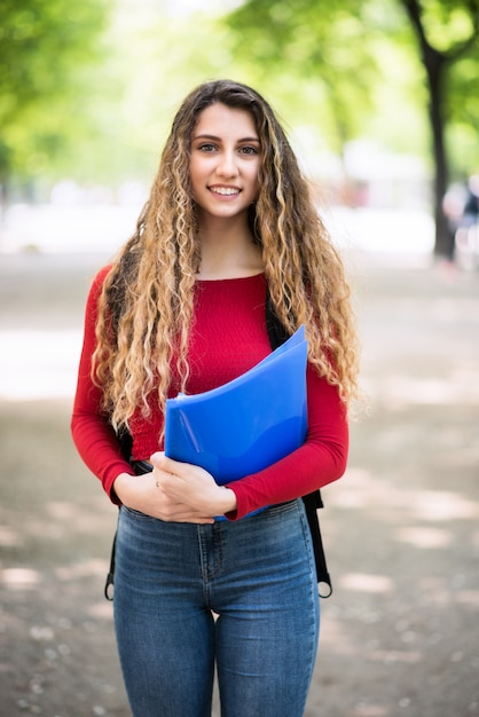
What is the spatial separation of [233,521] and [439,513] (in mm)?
3880

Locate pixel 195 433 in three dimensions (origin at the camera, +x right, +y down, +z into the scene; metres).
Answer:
(-0.09, 0.15, 1.89)

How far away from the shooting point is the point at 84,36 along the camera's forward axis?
2134 centimetres

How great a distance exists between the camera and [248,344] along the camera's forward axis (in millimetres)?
2182

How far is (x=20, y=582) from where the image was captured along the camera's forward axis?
481 centimetres

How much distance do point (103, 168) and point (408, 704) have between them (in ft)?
183

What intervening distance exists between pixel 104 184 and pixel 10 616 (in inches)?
2668

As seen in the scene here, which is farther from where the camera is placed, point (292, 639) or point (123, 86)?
point (123, 86)

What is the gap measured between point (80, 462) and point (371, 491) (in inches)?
81.9

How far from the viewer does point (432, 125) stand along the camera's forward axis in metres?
19.6

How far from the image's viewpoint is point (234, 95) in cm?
221

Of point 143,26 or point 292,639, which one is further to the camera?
point 143,26

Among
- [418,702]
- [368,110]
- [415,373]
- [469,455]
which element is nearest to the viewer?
[418,702]

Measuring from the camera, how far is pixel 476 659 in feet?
13.4

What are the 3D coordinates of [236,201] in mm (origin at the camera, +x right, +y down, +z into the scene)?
(-7, -373, 2238)

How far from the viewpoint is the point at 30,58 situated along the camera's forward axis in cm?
2092

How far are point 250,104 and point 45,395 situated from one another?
662 centimetres

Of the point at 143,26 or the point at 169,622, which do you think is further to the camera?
the point at 143,26

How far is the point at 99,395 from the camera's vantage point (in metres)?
2.31

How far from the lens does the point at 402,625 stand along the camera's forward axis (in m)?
4.41

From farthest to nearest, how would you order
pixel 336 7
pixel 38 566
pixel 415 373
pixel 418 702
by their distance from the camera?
1. pixel 336 7
2. pixel 415 373
3. pixel 38 566
4. pixel 418 702

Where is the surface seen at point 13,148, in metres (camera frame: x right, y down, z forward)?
(-8.43, -7.84, 35.19)

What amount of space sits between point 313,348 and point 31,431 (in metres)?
5.64
